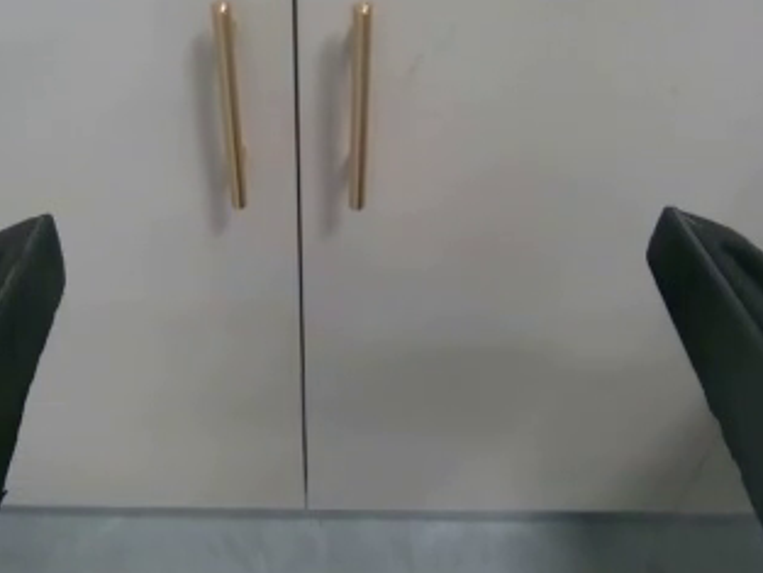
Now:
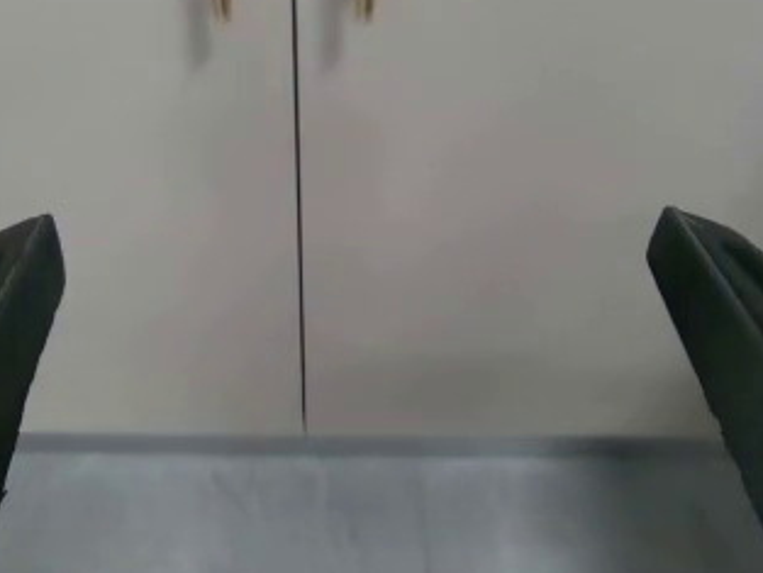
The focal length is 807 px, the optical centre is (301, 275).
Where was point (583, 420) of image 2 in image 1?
[554, 498]
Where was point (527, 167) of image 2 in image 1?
[497, 305]
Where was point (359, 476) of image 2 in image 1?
[354, 538]
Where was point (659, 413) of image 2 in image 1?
[621, 492]
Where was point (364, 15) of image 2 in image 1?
[356, 200]
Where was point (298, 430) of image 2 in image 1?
[297, 504]
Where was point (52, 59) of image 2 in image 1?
[94, 226]
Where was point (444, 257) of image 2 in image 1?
[427, 371]
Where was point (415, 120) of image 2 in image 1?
[401, 271]
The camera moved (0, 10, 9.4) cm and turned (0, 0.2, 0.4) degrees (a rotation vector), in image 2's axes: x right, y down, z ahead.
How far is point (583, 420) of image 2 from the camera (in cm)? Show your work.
In image 1: (554, 498)
Lens distortion: small
Without the rotation = (554, 498) rotated by (0, -0.2, -0.4) degrees = (552, 496)
Shift in y = 496 - 420 = 76 px
Pixels from centre = 496 - 275 = 221 px
Depth = (focal length × move down - pixels from centre × move ahead) / shift = (807 × 10 - 221 × 9.4) / 76 = (8070 - 2077.4) / 76 = 5992.6 / 76 = 78.9 cm
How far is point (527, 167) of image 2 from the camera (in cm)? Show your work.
In image 1: (497, 305)
Lens distortion: small
Without the rotation = (497, 305) rotated by (0, -0.2, -0.4) degrees = (494, 304)
Shift in y = 304 - 167 = 137 px
Pixels from centre = 304 - 275 = 29 px
Depth = (focal length × move down - pixels from centre × move ahead) / shift = (807 × 10 - 29 × 9.4) / 137 = (8070 - 272.6) / 137 = 7797.4 / 137 = 56.9 cm
